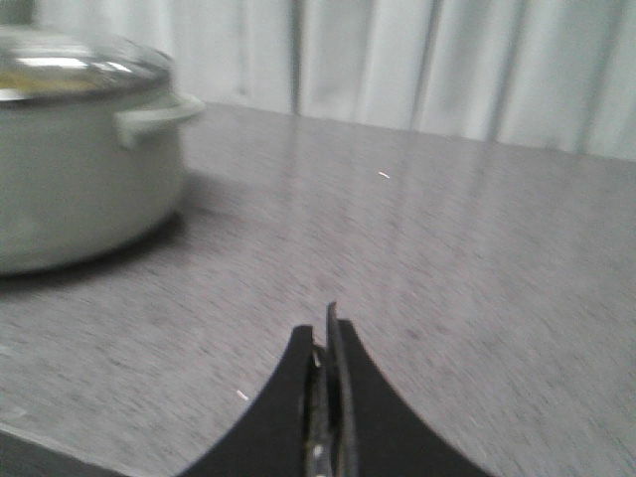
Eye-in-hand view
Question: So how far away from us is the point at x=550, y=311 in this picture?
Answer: 36.6 centimetres

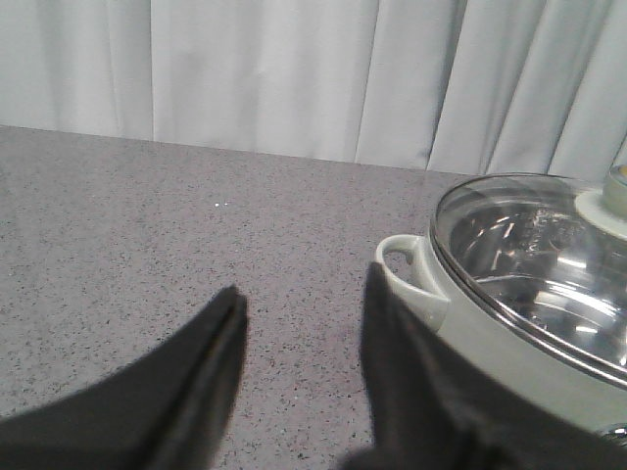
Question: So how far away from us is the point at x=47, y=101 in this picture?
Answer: 73.3 centimetres

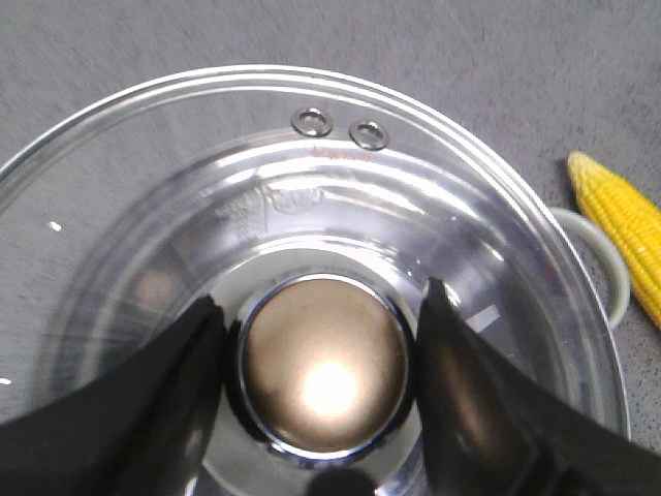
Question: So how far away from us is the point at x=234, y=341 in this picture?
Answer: 10.8 centimetres

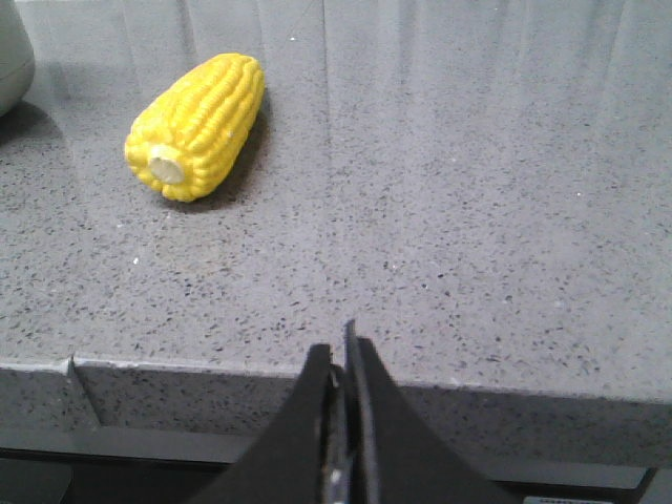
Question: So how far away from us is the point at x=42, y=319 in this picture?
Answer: 20.5 centimetres

